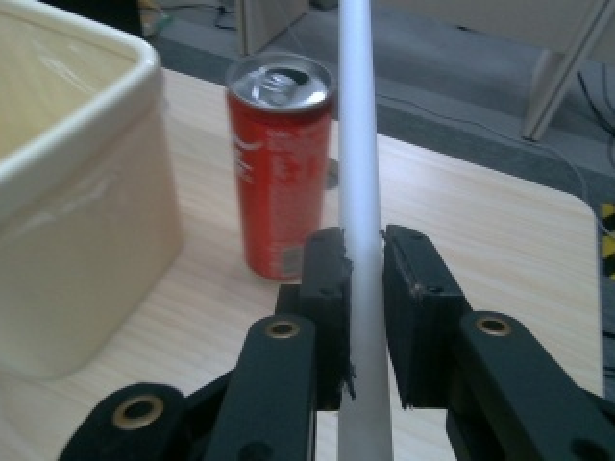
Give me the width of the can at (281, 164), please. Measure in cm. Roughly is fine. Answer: approximately 5 cm
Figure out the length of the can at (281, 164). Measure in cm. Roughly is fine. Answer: approximately 15 cm
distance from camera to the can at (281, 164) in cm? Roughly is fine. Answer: approximately 22 cm
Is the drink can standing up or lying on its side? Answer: The drink can is standing upright.
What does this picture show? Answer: A black gripper holds a white rod over a light wooden table, with a red drink can and a cream-coloured bin nearby.
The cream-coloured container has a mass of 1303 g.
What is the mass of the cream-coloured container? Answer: 1303 g
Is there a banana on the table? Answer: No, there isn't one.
